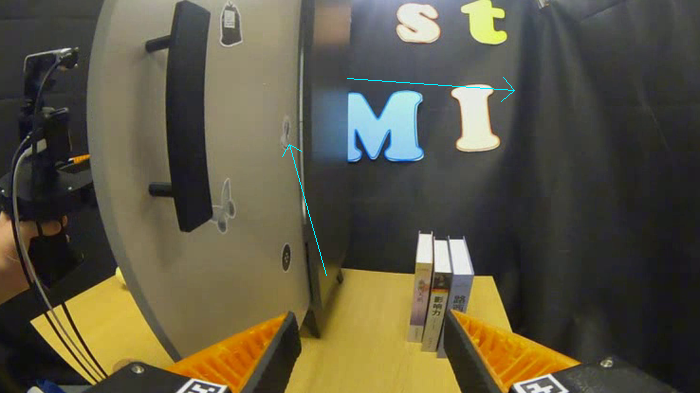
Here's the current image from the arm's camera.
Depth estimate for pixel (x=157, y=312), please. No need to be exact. Its depth is about 6 inches.
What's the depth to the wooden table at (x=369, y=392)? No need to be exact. Looks like 17 inches.
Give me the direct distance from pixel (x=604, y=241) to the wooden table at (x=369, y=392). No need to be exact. Just about 29 inches.
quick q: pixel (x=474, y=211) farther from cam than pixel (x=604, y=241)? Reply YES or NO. YES
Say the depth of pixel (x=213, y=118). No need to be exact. Roughly 9 inches.
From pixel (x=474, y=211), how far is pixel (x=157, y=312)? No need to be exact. roughly 38 inches
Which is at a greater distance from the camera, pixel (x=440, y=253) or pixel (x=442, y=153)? That would be pixel (x=442, y=153).
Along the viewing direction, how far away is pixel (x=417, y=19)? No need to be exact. It's about 42 inches away.
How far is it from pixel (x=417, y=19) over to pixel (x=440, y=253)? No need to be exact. I'd say 44 inches.
